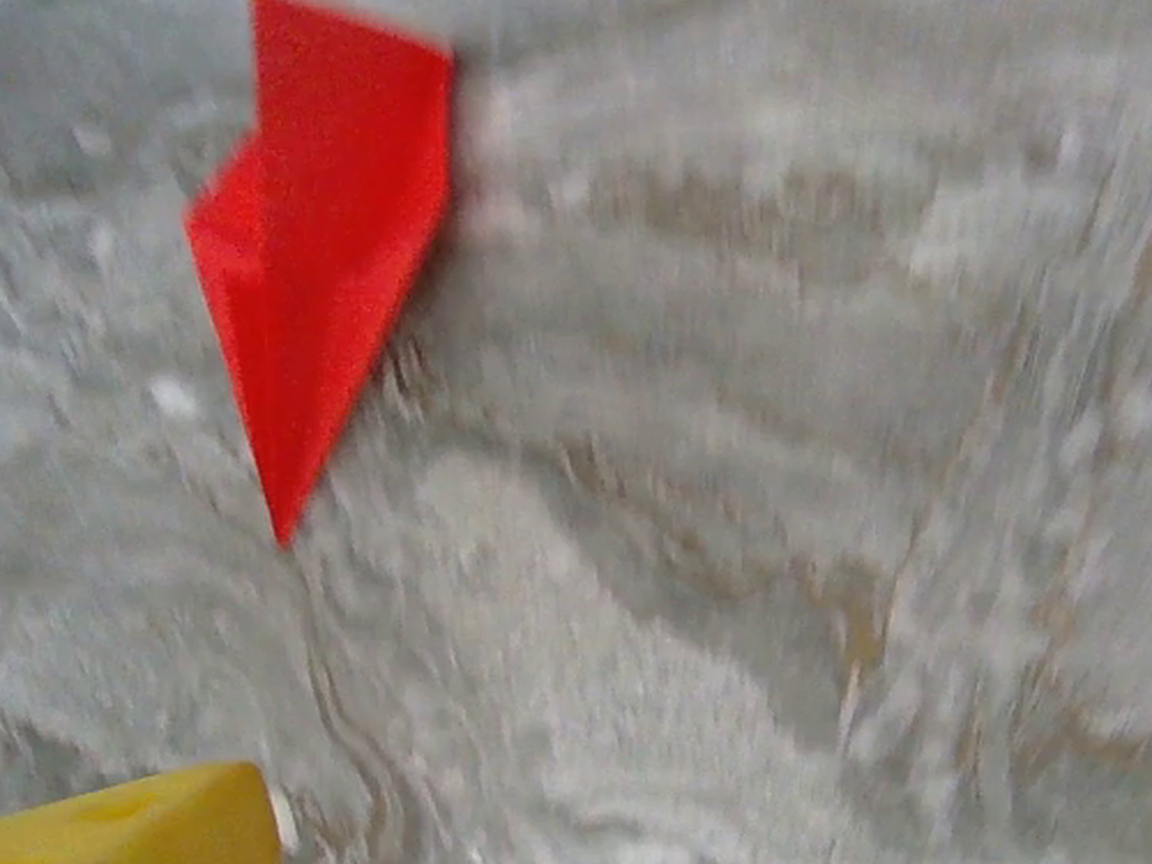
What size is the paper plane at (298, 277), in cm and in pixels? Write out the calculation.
Real span: about 16.4 cm
Endpoints: (251, 447), (370, 21)
Span in pixels = sqrt((370 - 251)^2 + (447 - 21)^2) = 442 px
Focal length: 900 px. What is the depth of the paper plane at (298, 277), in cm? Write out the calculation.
Depth = focal length * real span / span in pixels = 900 * 16.4 / 442 = 33.4 cm
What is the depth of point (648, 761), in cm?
25.1
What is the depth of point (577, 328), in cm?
30.5
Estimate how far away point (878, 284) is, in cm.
27.1
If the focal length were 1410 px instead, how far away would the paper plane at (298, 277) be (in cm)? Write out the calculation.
Depth = focal length * real span / span in pixels = 1410 * 16.4 / 442 = 52.3 cm
